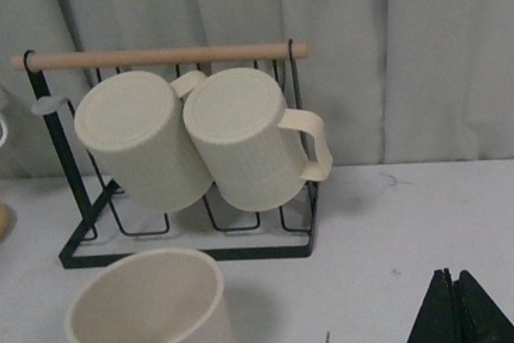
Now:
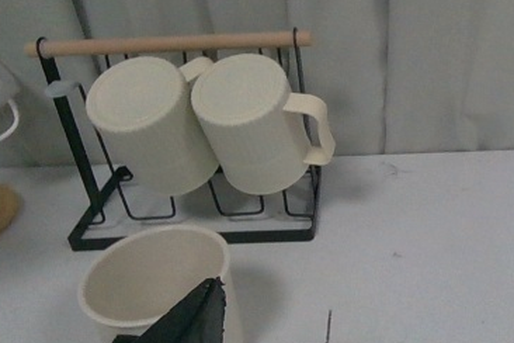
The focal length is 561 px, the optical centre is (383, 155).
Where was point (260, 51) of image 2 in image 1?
[255, 64]
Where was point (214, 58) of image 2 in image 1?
[207, 72]
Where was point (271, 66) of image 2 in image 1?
[266, 82]
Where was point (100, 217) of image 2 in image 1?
[92, 233]
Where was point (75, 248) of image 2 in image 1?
[66, 265]
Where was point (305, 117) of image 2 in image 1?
[301, 133]
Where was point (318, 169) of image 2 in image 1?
[315, 183]
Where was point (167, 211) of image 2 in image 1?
[161, 227]
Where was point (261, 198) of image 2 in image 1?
[257, 214]
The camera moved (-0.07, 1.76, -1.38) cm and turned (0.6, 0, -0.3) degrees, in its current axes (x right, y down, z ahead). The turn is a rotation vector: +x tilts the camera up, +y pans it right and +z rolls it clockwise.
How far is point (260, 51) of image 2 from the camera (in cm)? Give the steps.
Match in image 1: (255, 64)
Lens distortion: small
Without the rotation = (255, 64) rotated by (-0.6, 0, 0.3) degrees = (256, 69)
Disparity in y = 69 − 51 = 18 px
Pixels from centre = 69 − 155 = -86 px
Depth = (focal length × move down − pixels from centre × move ahead) / disparity = (561 × 1.76 − (-86) × (-1.38)) / 18 = (987.36 − 118.68) / 18 = 868.68 / 18 = 48.3 cm
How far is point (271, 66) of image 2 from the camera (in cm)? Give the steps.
Match in image 1: (266, 82)
Lens distortion: small
Without the rotation = (266, 82) rotated by (-0.6, 0, 0.3) degrees = (267, 87)
Disparity in y = 87 − 66 = 21 px
Pixels from centre = 87 − 155 = -68 px
Depth = (focal length × move down − pixels from centre × move ahead) / disparity = (561 × 1.76 − (-68) × (-1.38)) / 21 = (987.36 − 93.84) / 21 = 893.52 / 21 = 42.5 cm
